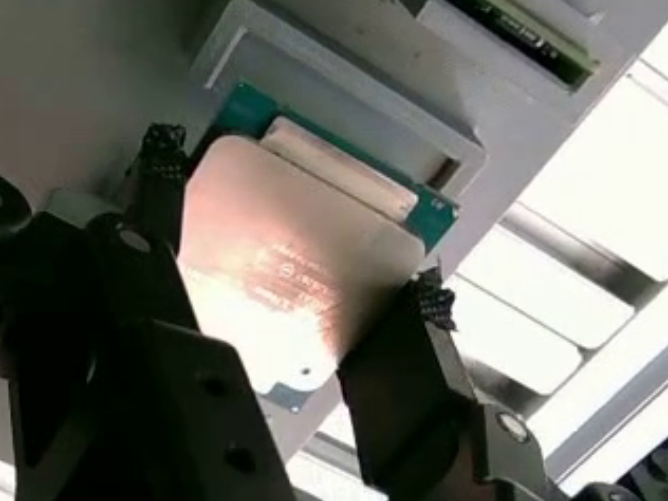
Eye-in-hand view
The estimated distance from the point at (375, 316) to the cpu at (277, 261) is 0.021 m.
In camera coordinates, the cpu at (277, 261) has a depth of 0.145 m.
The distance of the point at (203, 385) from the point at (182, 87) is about 0.095 m.
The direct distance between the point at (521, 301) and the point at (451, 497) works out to 0.105 m.
